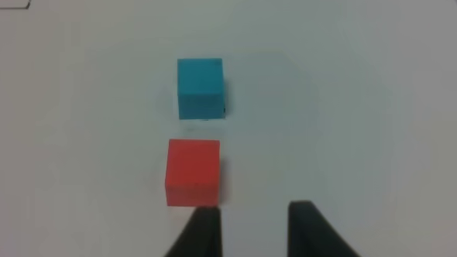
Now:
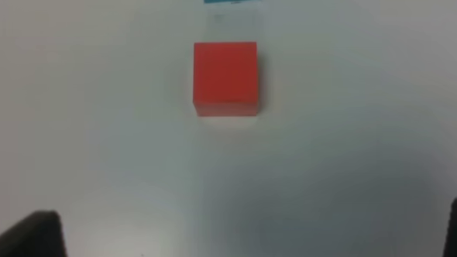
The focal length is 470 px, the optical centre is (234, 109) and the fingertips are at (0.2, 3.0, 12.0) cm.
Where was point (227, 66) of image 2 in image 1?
[195, 157]
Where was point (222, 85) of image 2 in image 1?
[190, 171]
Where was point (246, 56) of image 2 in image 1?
[211, 150]
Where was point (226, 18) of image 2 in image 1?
[196, 130]
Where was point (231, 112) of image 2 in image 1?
[196, 200]
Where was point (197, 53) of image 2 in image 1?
[171, 146]
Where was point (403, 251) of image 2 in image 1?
out of view
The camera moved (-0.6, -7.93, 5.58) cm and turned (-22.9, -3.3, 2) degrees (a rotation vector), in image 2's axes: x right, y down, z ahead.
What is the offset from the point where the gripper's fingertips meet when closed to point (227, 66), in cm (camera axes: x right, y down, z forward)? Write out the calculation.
Same point in image 1: (195, 157)
Lens distortion: small
Corrected for the turn = (195, 157) rotated by (22.9, 3.3, -2) degrees = (220, -34)
Disparity in y = -34 − 66 = -100 px
Pixels from centre = -34 − 109 = -143 px
Depth = (focal length × move down − pixels from centre × move ahead) ÷ disparity = (470 × (-7.93) − (-143) × 5.58) ÷ (-100) = (-3727.1 − (-797.94)) ÷ (-100) = -2929.16 ÷ (-100) = 29.3 cm
Right of the camera = (x − centre x) × depth ÷ focal length = (227 − 234) × 29.3 ÷ 470 = -0.4 cm
Down from the camera = (y − centre y) × depth ÷ focal length = (66 − 109) × 29.3 ÷ 470 = -2.7 cm
From the fingertips = (right, down, depth) − fingertips = (-0.4, -2.7, 29.3) − (0.2, 3.0, 12.0) = (-0.6, -5.7, 17.3) cm
Between the fingers? no
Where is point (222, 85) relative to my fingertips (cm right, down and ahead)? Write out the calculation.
Same point in image 1: (190, 171)
Lens distortion: small
Corrected for the turn = (190, 171) rotated by (22.9, 3.3, -2) degrees = (216, -19)
Disparity in y = -19 − 85 = -104 px
Pixels from centre = -19 − 109 = -128 px
Depth = (focal length × move down − pixels from centre × move ahead) ÷ disparity = (470 × (-7.93) − (-128) × 5.58) ÷ (-104) = (-3727.1 − (-714.24)) ÷ (-104) = -3012.86 ÷ (-104) = 29.0 cm
Right of the camera = (x − centre x) × depth ÷ focal length = (222 − 234) × 29.0 ÷ 470 = -0.7 cm
Down from the camera = (y − centre y) × depth ÷ focal length = (85 − 109) × 29.0 ÷ 470 = -1.5 cm
From the fingertips = (right, down, depth) − fingertips = (-0.7, -1.5, 29.0) − (0.2, 3.0, 12.0) = (-0.9, -4.5, 17.0) cm
Between the fingers? no
